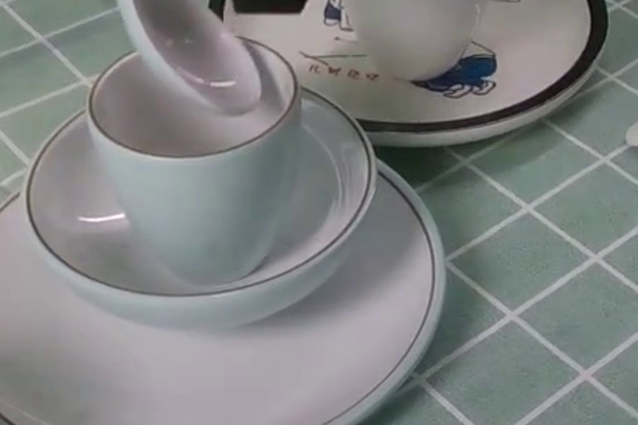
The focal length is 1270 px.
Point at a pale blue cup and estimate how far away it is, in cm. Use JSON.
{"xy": [198, 165], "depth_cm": 41.9}
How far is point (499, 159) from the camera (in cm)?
56.0
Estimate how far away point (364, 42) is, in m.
0.584
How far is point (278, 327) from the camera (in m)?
0.472
